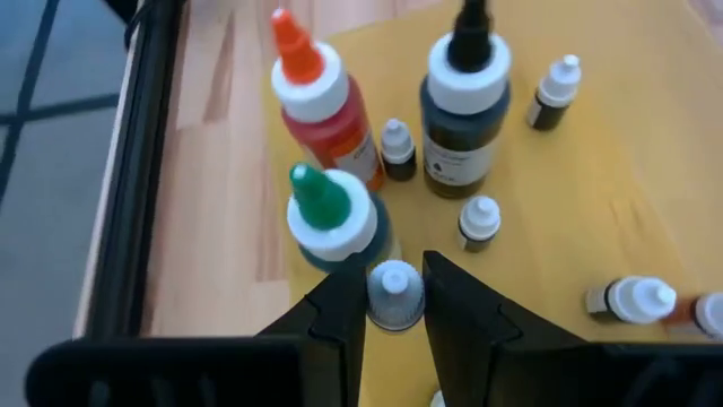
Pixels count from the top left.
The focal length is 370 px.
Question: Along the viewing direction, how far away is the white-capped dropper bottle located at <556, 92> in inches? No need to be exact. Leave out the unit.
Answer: 7

